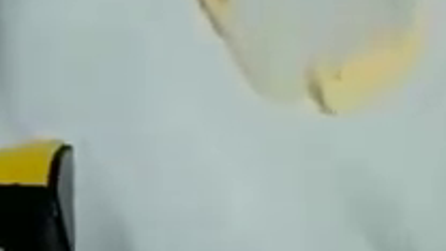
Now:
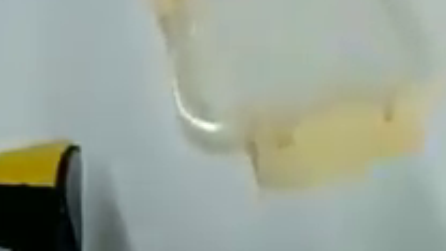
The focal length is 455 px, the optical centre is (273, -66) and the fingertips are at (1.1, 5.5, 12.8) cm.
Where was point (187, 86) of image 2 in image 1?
[245, 68]
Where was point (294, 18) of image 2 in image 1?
[311, 2]
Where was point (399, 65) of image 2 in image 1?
[389, 22]
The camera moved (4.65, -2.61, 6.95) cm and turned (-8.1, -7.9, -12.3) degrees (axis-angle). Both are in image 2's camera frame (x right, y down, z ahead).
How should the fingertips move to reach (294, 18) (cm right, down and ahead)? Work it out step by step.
Same point in image 1: (311, 2)
Lens distortion: small
Corrected for the turn = (311, 2) rotated by (8.1, 7.9, 12.3) degrees = (365, -48)
Parallax in x = 365 - 294 = 71 px
Pixels from centre = 365 - 273 = 92 px
Depth = (focal length * move right - pixels from centre * move ahead) / parallax = (455 * 4.65 - 92 * 6.95) / 71 = (2115.75 - 639.4) / 71 = 1476.35 / 71 = 20.8 cm
Right of the camera = (x - centre x) * depth / focal length = (294 - 273) * 20.8 / 455 = 1.0 cm
Down from the camera = (y - centre y) * depth / focal length = (18 - (-66)) * 20.8 / 455 = 3.8 cm
Offset = (right, down, depth) - fingertips = (1.0, 3.8, 20.8) - (1.1, 5.5, 12.8) = (-0.1, -1.7, 8.0) cm
Between the fingers? no
